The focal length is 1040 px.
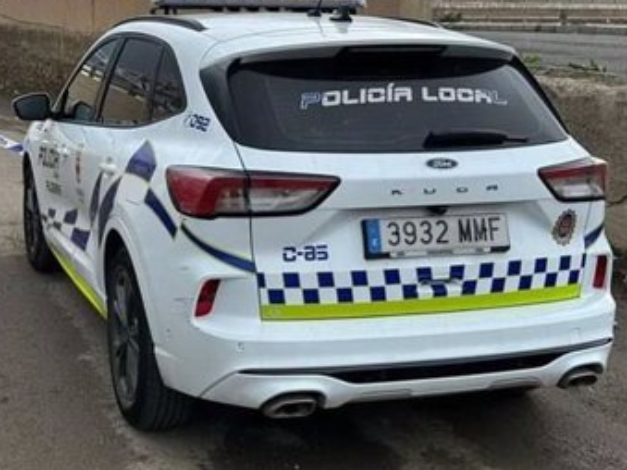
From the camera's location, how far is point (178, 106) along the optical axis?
4212 millimetres

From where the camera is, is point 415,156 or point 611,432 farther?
point 611,432

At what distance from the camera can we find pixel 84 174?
5199 millimetres

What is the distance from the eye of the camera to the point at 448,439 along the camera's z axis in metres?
4.52

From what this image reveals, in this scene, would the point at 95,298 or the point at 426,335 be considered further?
the point at 95,298

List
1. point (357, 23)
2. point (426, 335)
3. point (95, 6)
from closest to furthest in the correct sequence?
point (426, 335) < point (357, 23) < point (95, 6)

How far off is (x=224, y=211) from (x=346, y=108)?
639mm

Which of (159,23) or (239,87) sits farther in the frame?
(159,23)

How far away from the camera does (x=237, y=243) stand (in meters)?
3.66

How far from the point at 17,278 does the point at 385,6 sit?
21.3 feet

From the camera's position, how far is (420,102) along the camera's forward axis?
13.1ft

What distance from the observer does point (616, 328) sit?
6011 millimetres

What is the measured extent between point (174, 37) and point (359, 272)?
61.3 inches

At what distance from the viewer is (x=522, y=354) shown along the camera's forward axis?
3.91 metres

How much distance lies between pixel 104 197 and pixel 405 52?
156 centimetres

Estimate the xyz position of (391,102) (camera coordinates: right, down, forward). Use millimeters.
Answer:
(290, -499, 3964)

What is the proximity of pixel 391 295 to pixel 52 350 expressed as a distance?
2.37 m

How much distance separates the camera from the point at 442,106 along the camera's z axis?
4027 mm

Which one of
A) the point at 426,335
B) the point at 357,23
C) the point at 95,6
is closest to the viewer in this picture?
the point at 426,335

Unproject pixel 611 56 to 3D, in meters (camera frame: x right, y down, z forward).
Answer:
(3.95, -2.39, 14.32)

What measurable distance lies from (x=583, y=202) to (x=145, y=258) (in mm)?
1686

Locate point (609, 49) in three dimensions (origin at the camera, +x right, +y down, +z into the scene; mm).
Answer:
(4523, -2868, 16511)

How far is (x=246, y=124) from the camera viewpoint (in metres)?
3.80
